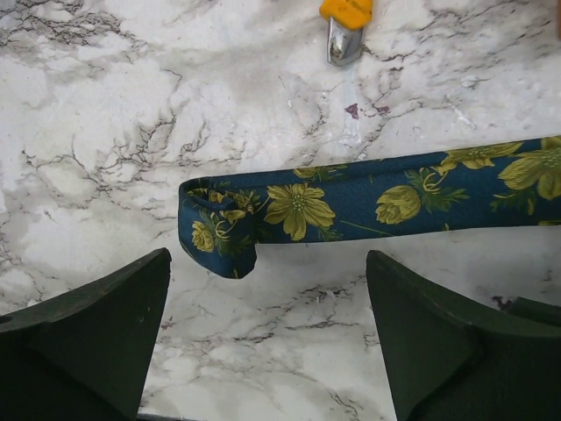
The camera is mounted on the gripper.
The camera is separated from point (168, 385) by 10 inches.
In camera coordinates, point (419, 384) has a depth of 4 inches.
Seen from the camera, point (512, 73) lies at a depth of 7 inches.
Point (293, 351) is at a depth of 9 inches.
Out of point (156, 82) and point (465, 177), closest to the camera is point (465, 177).
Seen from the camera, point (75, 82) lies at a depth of 10 inches.
